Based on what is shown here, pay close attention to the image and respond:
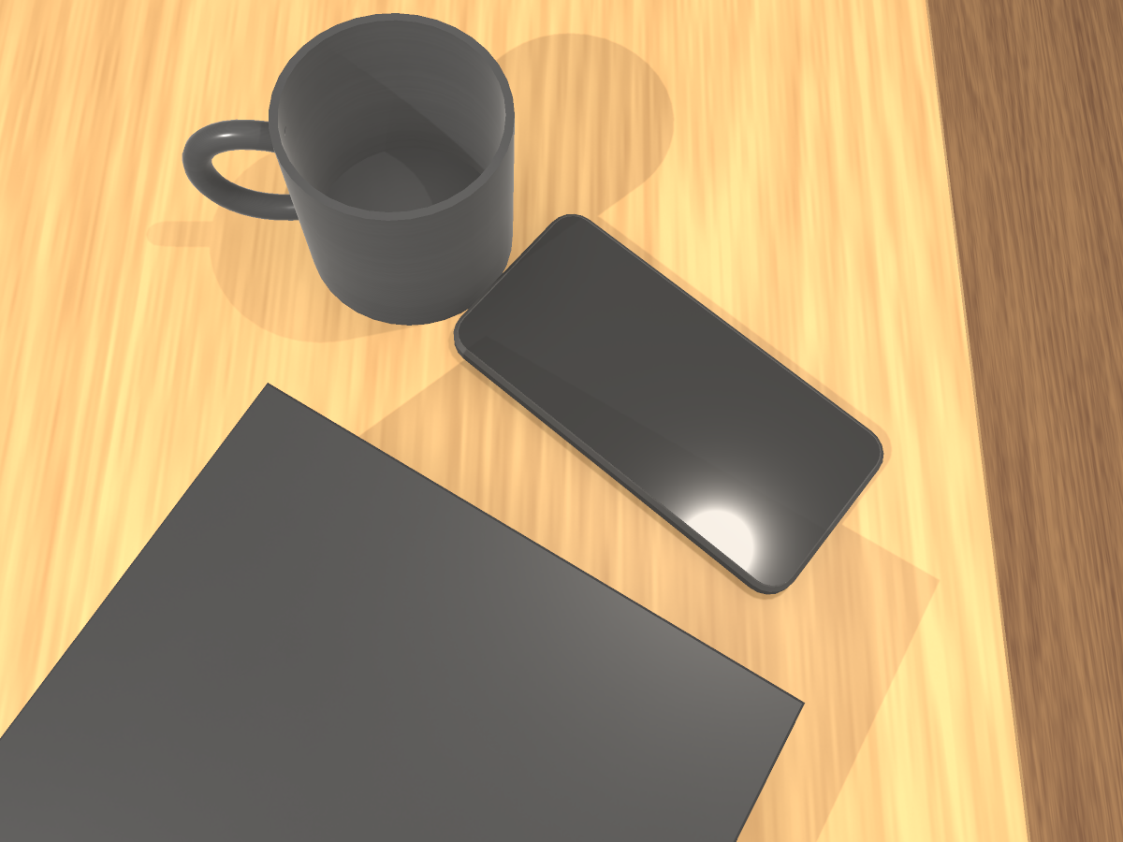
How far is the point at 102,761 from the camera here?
27.6 centimetres

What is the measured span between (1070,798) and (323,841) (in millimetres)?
1235

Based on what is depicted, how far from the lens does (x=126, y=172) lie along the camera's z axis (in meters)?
0.431

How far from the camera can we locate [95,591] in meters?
0.375

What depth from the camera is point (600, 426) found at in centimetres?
39.7

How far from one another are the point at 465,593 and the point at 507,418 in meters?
0.120

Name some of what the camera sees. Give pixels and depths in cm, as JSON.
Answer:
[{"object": "phone", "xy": [670, 401], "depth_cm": 40.1}]

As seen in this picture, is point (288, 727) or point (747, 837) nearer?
point (288, 727)

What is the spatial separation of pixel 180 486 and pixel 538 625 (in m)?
0.167

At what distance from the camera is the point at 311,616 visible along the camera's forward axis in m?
0.291

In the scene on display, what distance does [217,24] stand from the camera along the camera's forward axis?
17.99 inches

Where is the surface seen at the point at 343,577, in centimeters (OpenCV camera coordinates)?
(-6.0, 4.3, 29.5)

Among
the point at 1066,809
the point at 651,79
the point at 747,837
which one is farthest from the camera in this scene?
the point at 1066,809

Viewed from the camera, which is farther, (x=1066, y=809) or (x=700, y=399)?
(x=1066, y=809)

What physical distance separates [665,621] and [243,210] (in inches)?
8.90

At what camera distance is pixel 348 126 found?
41.0cm

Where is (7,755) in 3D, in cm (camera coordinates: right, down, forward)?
(-14.3, 8.6, 27.5)

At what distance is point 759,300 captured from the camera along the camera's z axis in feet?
1.399
